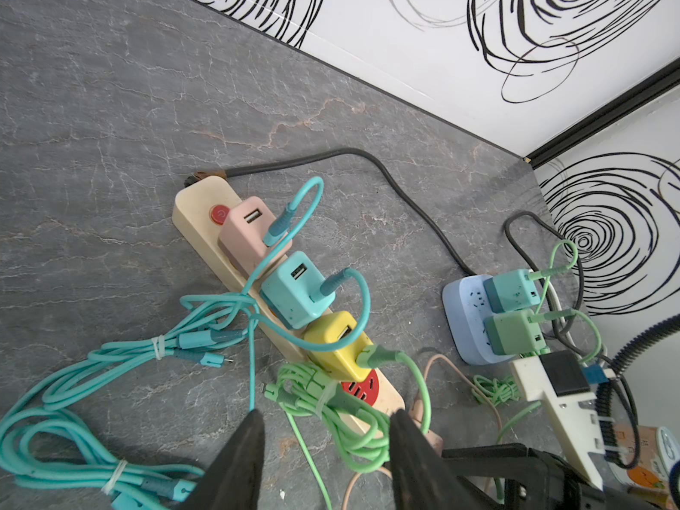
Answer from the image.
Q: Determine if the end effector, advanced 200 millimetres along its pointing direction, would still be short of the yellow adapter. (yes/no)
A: No
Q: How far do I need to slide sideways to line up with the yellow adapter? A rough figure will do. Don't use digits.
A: Right by five millimetres
